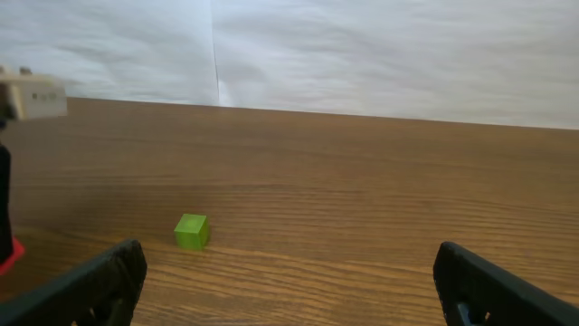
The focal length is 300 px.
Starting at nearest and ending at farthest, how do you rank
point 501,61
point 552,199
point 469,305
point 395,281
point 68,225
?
point 469,305 → point 395,281 → point 68,225 → point 552,199 → point 501,61

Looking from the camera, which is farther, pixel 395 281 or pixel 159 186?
pixel 159 186

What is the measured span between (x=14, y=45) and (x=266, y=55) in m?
0.556

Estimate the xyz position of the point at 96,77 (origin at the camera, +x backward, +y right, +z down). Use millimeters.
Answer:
(-661, -431, -200)

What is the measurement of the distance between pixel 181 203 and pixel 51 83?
0.203m

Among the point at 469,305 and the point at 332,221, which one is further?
the point at 332,221

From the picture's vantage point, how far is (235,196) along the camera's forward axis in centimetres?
39.8

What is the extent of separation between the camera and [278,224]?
353 mm

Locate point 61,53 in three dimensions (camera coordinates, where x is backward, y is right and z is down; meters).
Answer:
(-0.640, -0.492, -0.244)

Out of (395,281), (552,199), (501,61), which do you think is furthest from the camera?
(501,61)

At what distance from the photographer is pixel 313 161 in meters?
0.474

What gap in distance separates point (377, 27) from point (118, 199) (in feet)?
1.675

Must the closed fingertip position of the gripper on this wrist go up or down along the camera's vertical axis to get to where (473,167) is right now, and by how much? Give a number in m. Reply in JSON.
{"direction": "up", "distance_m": 0.028}

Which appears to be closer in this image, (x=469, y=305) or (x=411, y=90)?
(x=469, y=305)

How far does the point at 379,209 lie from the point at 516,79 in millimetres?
426

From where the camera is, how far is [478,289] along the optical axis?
7.7cm

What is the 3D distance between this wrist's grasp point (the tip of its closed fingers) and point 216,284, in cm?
21.1

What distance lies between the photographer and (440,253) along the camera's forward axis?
9.5 centimetres

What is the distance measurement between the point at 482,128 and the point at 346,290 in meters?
0.496

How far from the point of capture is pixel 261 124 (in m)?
0.585

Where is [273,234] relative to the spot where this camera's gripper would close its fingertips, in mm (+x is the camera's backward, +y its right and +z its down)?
(-239, -17, 48)

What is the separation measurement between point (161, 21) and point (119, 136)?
0.790 feet

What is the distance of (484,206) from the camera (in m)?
0.387

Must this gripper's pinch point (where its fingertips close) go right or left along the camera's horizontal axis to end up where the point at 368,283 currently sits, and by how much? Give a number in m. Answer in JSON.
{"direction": "right", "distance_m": 0.077}

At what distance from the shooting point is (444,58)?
0.554 meters

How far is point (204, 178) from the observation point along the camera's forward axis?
1.410 feet

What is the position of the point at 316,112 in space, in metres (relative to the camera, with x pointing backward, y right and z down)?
(-0.645, 0.061, -0.116)
